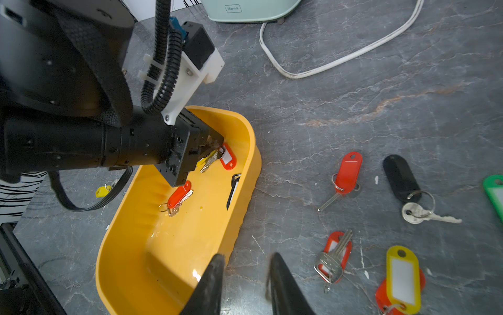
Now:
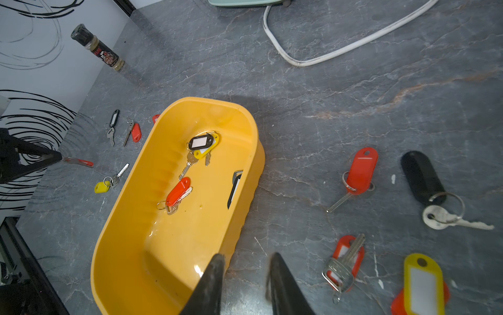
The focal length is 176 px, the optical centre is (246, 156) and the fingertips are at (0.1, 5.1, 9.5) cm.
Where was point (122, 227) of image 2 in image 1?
[125, 230]
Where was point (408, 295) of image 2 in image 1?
[390, 284]
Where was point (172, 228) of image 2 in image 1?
[173, 229]
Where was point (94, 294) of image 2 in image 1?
[100, 293]
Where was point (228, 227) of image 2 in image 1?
[226, 227]
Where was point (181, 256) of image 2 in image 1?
[181, 256]
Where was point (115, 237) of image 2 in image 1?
[118, 239]
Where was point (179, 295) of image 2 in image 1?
[180, 293]
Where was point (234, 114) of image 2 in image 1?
[233, 121]
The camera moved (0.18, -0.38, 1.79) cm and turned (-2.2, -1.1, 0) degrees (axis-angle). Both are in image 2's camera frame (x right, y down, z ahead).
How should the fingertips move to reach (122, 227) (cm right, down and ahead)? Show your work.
In image 1: (125, 230)
Lens distortion: small
Without the rotation = (125, 230) rotated by (2.2, 1.1, 0) degrees = (132, 221)
Shift in x = 132 - 122 = 10 px
Pixels from centre = 132 - 246 = -114 px
Depth = (focal length * move right - pixels from centre * move ahead) / shift = (176 * 0.18 - (-114) * 1.79) / 10 = (31.68 - (-204.06)) / 10 = 235.74 / 10 = 23.6 cm
Right of the camera ≈ -16.7 cm
Down from the camera ≈ 8.9 cm
From the fingertips = (right, down, depth) - fingertips = (-16.7, 8.9, 23.6) - (0.1, 5.1, 9.5) = (-16.8, 3.8, 14.1) cm
Between the fingers? no
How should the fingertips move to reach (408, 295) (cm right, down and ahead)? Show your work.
In image 1: (390, 284)
Lens distortion: small
Without the rotation = (390, 284) rotated by (2.2, 1.1, 0) degrees = (392, 276)
Shift in y = 276 - 295 = -19 px
Pixels from centre = 276 - 156 = 120 px
Depth = (focal length * move down - pixels from centre * move ahead) / shift = (176 * (-0.38) - 120 * 1.79) / (-19) = (-66.88 - 214.8) / (-19) = -281.68 / (-19) = 14.8 cm
Right of the camera ≈ 13.7 cm
Down from the camera ≈ 10.9 cm
From the fingertips = (right, down, depth) - fingertips = (13.7, 10.9, 14.8) - (0.1, 5.1, 9.5) = (13.6, 5.8, 5.3) cm
Between the fingers? no
